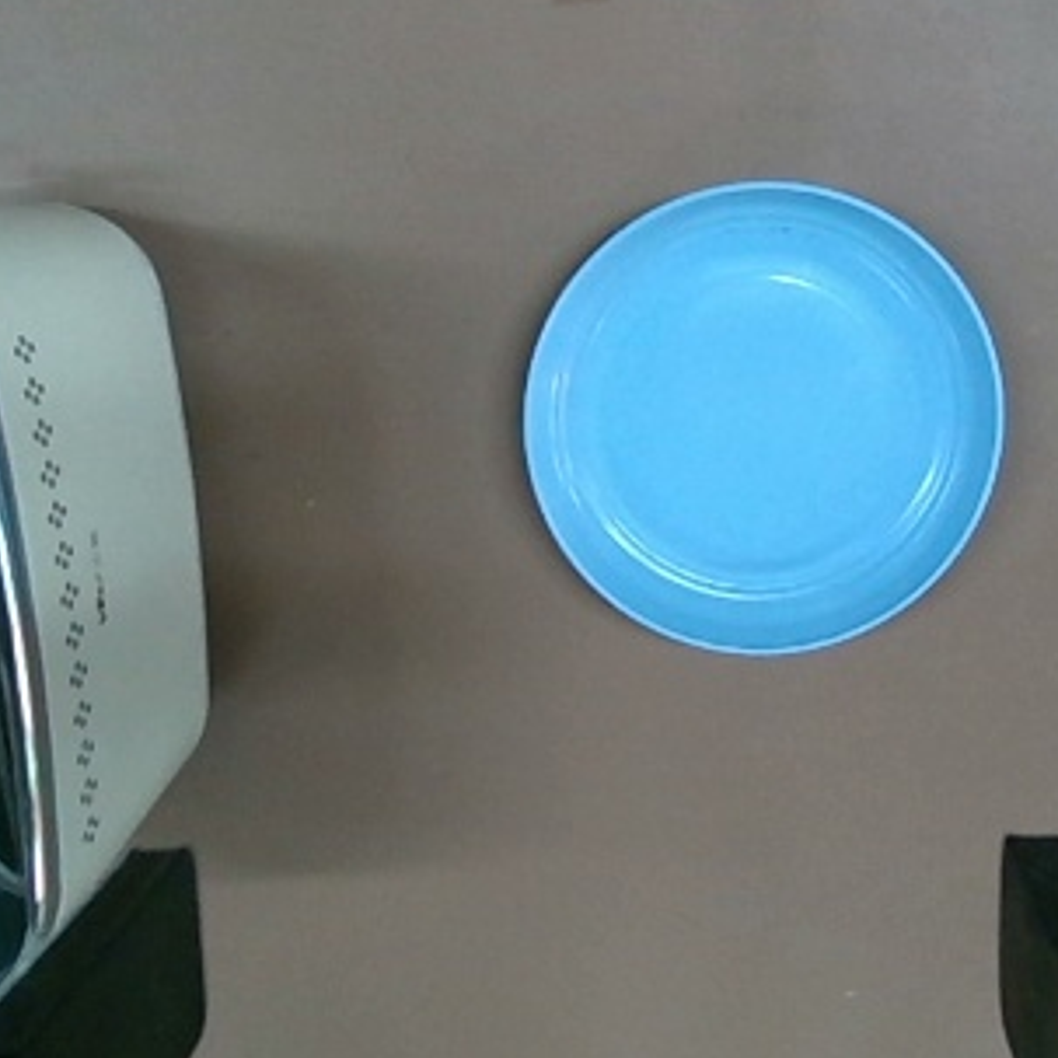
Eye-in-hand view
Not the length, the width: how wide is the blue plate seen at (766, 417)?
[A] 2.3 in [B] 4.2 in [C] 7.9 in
C
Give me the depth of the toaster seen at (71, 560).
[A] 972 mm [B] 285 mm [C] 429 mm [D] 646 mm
C
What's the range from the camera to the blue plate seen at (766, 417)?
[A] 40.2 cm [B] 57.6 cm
B
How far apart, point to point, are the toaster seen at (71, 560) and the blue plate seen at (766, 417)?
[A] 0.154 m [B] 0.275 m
B
